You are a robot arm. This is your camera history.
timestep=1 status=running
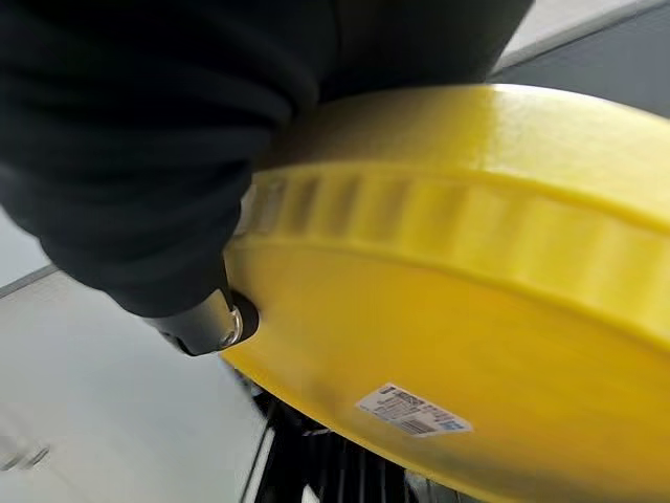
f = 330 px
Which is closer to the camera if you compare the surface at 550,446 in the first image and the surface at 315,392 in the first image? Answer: The surface at 550,446 in the first image.
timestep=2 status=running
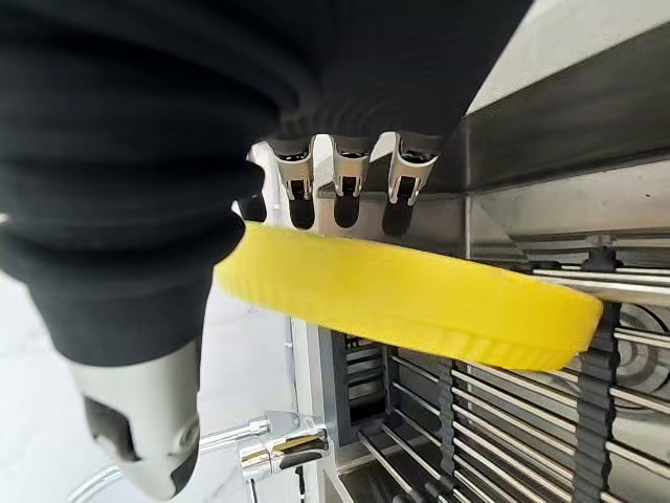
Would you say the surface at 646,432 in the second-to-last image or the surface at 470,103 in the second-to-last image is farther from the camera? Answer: The surface at 646,432 in the second-to-last image.
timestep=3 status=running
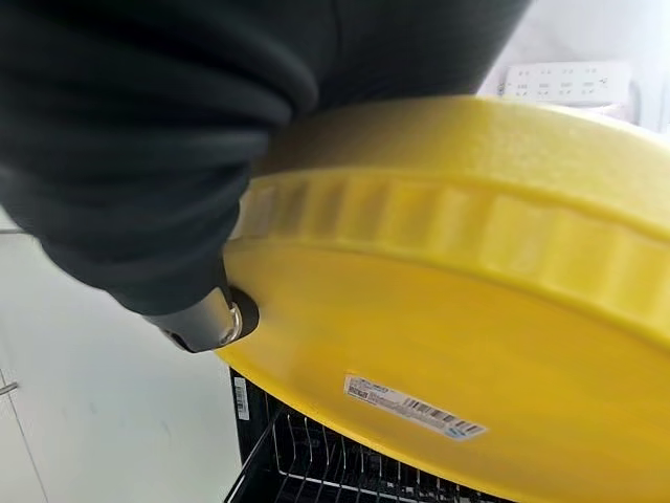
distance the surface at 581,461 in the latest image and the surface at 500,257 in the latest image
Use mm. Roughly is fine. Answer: 152 millimeters.
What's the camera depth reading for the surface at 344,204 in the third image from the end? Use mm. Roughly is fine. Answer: 65 millimeters.
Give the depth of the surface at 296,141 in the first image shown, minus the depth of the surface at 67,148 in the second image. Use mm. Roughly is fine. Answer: 33 millimeters.
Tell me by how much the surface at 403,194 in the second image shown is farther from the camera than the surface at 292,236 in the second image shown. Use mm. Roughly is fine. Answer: 20 millimeters.
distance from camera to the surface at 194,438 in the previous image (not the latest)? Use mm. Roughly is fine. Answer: 79 millimeters.
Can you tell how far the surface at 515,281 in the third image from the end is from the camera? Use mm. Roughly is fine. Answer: 57 millimeters.
